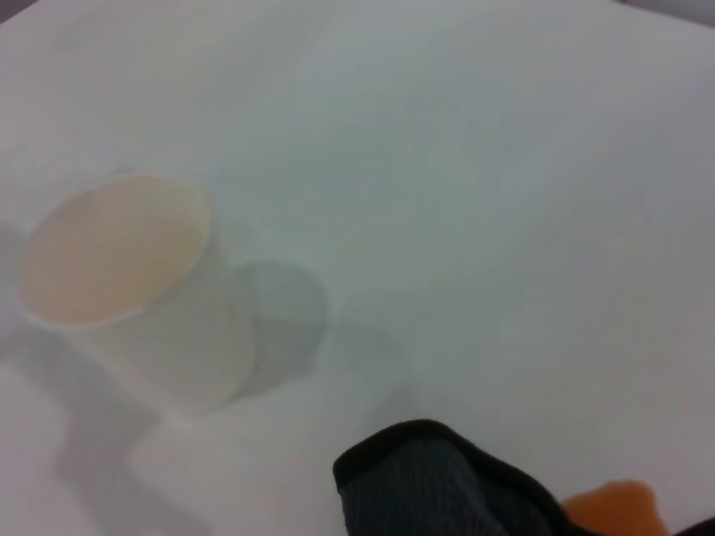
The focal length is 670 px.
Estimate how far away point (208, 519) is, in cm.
26.7
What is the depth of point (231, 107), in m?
0.437
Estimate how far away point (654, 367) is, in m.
0.265
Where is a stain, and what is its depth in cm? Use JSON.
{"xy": [617, 509], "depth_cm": 23.2}
